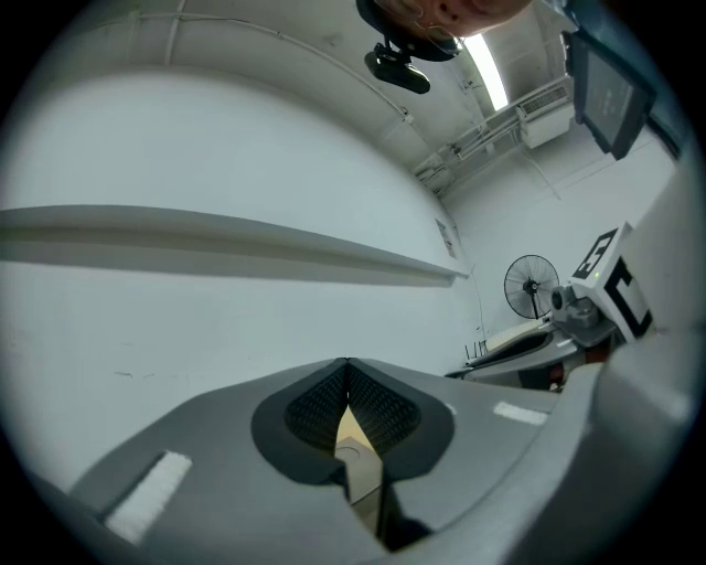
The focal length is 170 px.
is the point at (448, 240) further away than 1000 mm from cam Yes.
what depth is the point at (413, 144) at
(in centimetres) 172.9 cm.
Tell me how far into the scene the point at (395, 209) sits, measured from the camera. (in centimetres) 126.3 cm.
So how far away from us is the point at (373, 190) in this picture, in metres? 1.142 m.
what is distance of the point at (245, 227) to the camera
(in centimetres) 53.7 cm.
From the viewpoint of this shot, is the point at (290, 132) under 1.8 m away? Yes.
